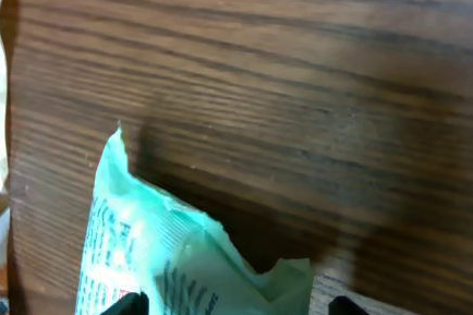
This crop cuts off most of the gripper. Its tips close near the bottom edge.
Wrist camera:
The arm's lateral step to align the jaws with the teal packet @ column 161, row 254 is 20 mm to the left.
